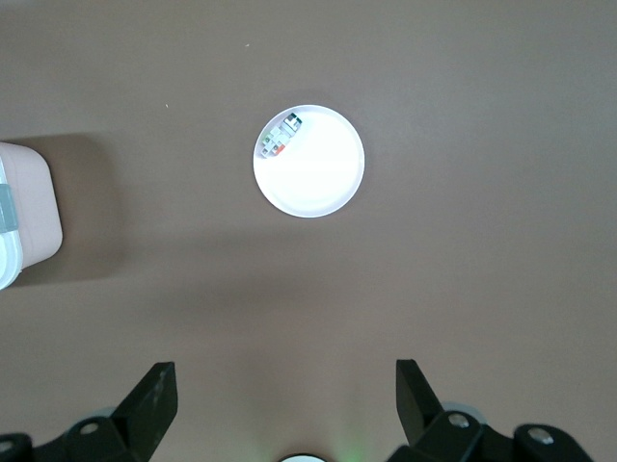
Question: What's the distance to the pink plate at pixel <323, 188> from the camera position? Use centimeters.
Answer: ~64.0 centimeters

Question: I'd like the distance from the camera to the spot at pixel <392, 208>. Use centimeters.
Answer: ~64.5 centimeters

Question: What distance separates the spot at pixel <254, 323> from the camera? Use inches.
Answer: ~26.9 inches

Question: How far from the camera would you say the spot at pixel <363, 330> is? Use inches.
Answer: ~26.8 inches

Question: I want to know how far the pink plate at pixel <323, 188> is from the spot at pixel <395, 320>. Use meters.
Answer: ~0.273 meters

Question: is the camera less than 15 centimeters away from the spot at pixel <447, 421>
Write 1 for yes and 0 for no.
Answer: 1

